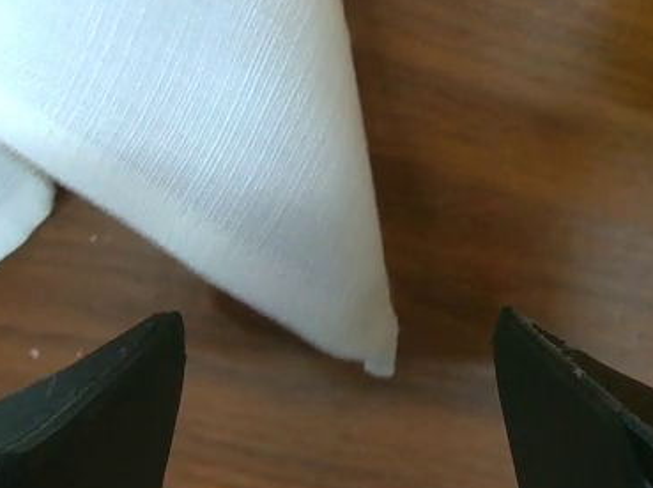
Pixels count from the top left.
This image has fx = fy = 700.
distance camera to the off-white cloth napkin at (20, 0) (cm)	12
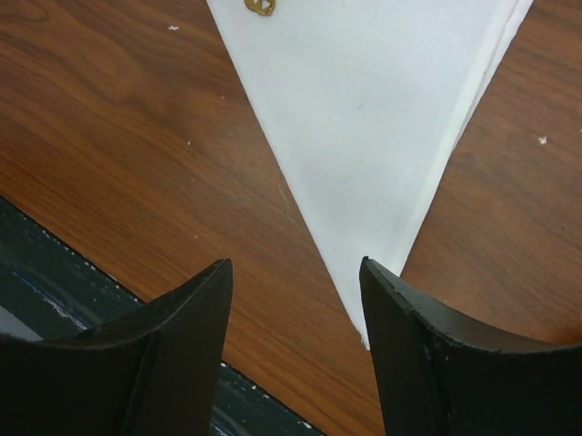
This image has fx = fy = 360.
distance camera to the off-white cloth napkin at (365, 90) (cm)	25
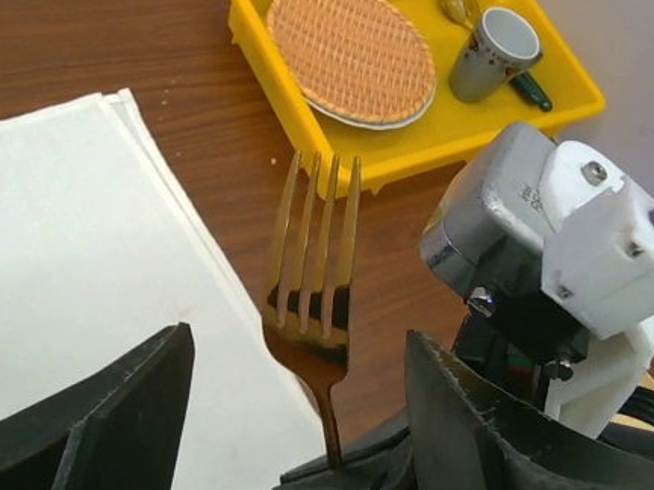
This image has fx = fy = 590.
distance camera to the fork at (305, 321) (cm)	16
